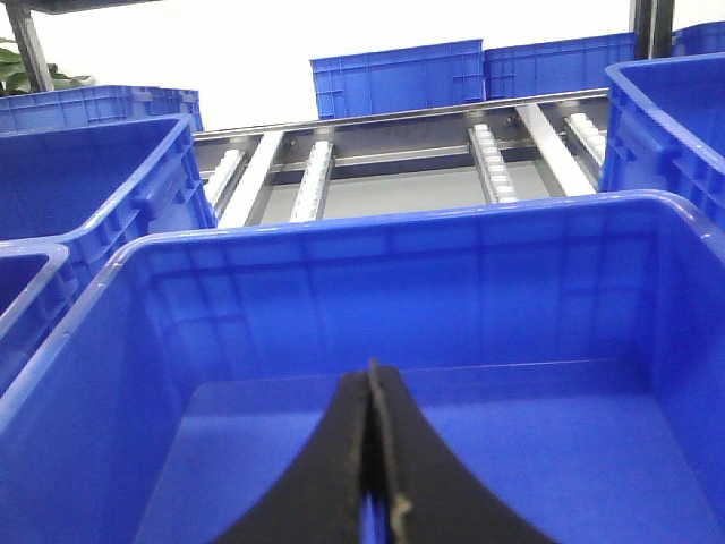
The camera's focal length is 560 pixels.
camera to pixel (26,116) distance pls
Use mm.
1475 millimeters.
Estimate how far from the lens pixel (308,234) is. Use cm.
43.6 centimeters.
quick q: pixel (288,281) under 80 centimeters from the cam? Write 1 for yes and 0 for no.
1
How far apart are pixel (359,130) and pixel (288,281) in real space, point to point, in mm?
673 millimeters.
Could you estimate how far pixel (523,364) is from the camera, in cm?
49.9 centimeters.
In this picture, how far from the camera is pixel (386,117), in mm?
1081 millimeters.
